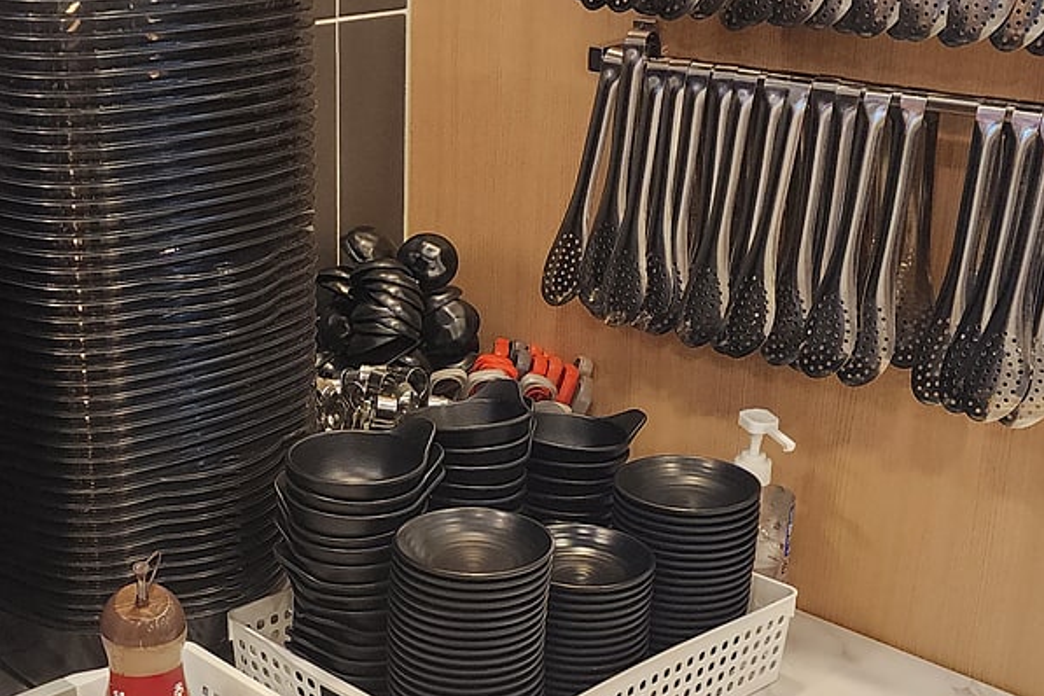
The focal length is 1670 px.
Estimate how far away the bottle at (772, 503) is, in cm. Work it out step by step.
Opposite edges: (765, 408), (763, 574)
Actual size ≈ 14.7 cm
Size in the image = √((765 − 763)² + (574 − 408)²) = 166 px
Depth = focal length × actual size / size in the image = 1670 × 14.7 / 166 = 147.9 cm
